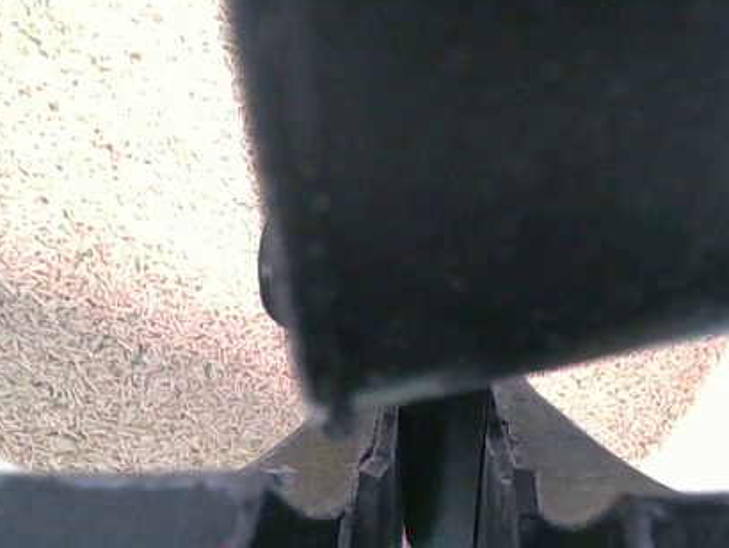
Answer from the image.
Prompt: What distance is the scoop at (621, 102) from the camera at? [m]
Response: Somewhere near 0.050 m.

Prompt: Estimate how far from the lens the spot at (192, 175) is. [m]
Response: Its depth is about 0.315 m.

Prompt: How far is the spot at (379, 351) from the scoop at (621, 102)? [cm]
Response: ~2.9 cm

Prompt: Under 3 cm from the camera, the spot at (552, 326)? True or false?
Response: False.

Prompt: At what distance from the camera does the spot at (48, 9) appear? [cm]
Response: The depth is 30.2 cm.

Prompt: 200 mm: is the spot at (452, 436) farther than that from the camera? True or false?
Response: False.

